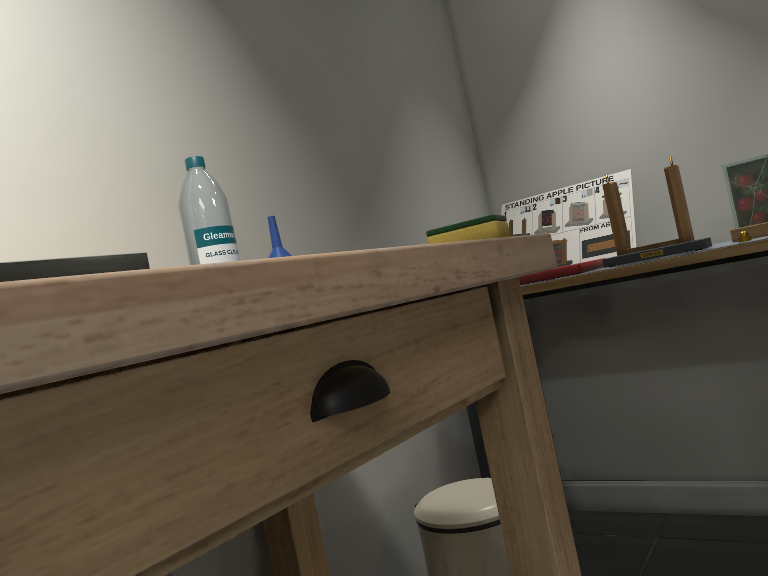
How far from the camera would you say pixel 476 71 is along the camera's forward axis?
7.177 ft

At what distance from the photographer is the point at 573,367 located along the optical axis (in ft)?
6.889

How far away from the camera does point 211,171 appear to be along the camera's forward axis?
4.004 ft

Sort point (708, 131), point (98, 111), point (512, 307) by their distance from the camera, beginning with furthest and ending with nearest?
point (708, 131), point (98, 111), point (512, 307)

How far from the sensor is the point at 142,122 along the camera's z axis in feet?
3.649

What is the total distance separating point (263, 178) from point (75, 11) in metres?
0.449

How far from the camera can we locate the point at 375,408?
22.66 inches

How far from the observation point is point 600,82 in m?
1.957

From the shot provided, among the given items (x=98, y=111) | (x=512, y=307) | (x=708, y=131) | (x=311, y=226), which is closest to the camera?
(x=512, y=307)

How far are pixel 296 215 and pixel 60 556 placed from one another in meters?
1.104

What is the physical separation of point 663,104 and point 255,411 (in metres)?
1.795

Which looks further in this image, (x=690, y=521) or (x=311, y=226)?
(x=690, y=521)

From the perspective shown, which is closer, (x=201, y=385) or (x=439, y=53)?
(x=201, y=385)

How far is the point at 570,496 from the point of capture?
213.8 centimetres

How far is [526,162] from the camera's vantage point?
6.952 feet

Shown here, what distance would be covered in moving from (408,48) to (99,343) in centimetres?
182.2

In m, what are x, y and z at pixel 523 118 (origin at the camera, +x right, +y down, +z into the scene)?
(0.470, -0.571, 2.109)

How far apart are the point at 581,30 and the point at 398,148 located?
28.85 inches

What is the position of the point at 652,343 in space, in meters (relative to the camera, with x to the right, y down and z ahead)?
(0.835, 0.173, 1.949)

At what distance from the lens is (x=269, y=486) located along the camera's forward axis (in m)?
0.459

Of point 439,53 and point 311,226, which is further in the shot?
point 439,53

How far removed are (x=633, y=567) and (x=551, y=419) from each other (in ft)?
1.893

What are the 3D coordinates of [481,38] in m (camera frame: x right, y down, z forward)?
(0.337, -0.862, 2.165)
